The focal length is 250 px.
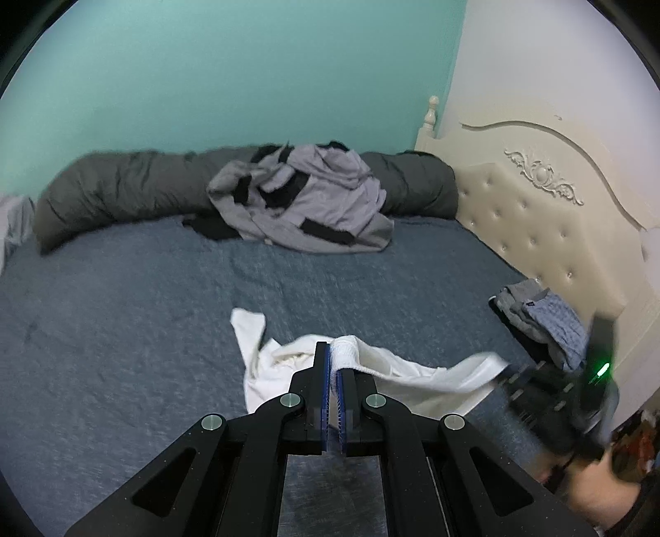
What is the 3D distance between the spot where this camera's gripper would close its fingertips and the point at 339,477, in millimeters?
295

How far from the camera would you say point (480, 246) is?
0.909 m

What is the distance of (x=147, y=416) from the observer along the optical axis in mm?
274

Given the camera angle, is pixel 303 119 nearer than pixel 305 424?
No

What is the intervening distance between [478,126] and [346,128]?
619 millimetres

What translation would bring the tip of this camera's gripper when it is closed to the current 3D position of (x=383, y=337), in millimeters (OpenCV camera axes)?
(115, 83, 380)

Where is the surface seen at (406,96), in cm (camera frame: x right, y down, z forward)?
(39.7, -93.5, 99.2)

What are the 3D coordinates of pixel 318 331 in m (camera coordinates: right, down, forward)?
(-0.019, 0.101, 0.498)

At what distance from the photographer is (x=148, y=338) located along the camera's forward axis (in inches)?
14.98

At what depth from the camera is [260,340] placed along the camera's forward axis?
1.446 ft

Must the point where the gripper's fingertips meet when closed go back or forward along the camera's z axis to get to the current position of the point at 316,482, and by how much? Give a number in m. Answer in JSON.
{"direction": "forward", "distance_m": 0.146}

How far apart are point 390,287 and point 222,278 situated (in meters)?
0.418

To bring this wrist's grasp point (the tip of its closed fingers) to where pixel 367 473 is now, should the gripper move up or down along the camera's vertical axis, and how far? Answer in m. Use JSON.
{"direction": "down", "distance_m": 0.254}

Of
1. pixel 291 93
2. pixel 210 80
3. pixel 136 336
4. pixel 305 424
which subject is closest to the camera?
pixel 305 424

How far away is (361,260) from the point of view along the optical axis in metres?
0.720

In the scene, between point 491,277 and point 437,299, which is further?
point 491,277

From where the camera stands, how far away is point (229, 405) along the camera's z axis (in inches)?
13.22

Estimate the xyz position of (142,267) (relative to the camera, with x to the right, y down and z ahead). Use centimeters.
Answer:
(-46.7, -3.3, 51.4)

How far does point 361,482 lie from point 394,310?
0.388 m

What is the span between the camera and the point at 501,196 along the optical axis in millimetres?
802

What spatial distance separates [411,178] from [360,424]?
3.348 feet

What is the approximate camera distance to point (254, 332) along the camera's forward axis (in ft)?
1.465

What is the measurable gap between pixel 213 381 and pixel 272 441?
0.369m

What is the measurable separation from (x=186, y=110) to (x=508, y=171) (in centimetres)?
132.6

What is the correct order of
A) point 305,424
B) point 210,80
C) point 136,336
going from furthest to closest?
point 210,80, point 136,336, point 305,424

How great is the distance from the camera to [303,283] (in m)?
0.602

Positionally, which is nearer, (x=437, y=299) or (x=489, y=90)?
(x=437, y=299)
